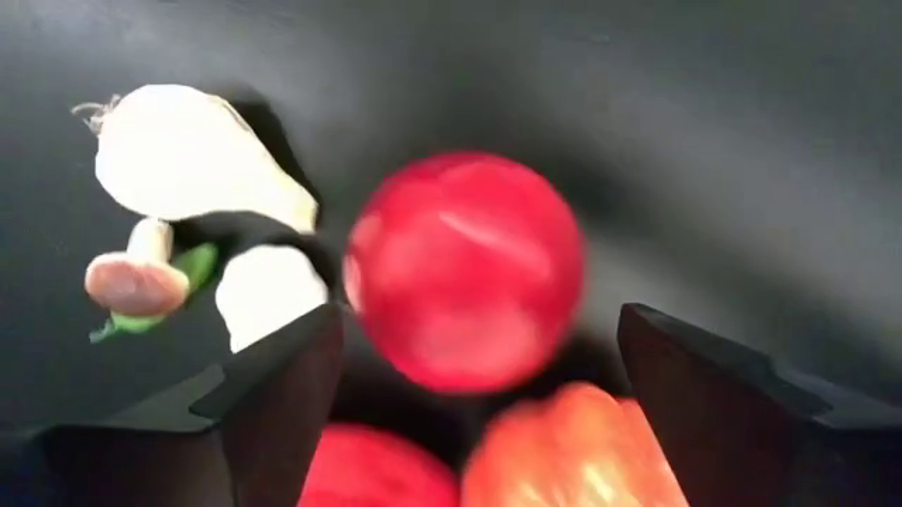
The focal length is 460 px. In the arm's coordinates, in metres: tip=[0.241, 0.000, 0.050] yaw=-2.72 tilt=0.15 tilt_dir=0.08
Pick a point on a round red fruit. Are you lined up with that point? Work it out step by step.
Round red fruit: pixel (465, 275)
Where the gripper would land: (491, 329)
Gap right in the image ≈ -0.006 m
Gap up in the image ≈ 0.015 m
Image right, in the arm's axes = (cos(yaw), sin(yaw)) = (cos(-2.72), sin(-2.72)) = (-0.912, -0.409)
Image up, in the arm's axes = (-sin(yaw), cos(yaw)) = (0.409, -0.912)
Move = gap right × image right + gap up × image up = -0.006 × (-0.912, -0.409) + 0.015 × (0.409, -0.912) = (0.012, -0.011) m
Target = tip + move = (0.241, 0.000) + (0.012, -0.011) = (0.253, -0.011) m
Length of the move = √(0.012² + (-0.011)²) = 0.016 m
Lined up (within 0.02 m)? 0.016 < 0.02, so yes
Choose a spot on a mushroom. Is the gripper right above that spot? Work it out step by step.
Mushroom: pixel (134, 282)
Where the gripper would land: (491, 329)
Gap right in the image ≈ -0.114 m
Gap up in the image ≈ -0.003 m
Image right, in the arm's axes = (cos(yaw), sin(yaw)) = (cos(-2.72), sin(-2.72)) = (-0.912, -0.409)
Image up, in the arm's axes = (-sin(yaw), cos(yaw)) = (0.409, -0.912)
Move = gap right × image right + gap up × image up = -0.114 × (-0.912, -0.409) + (-0.003) × (0.409, -0.912) = (0.103, 0.049) m
Target = tip + move = (0.241, 0.000) + (0.103, 0.049) = (0.344, 0.049) m
Length of the move = √(0.103² + 0.049²) = 0.114 m
Lined up (within 0.02 m)? 0.114 ≥ 0.02, so no
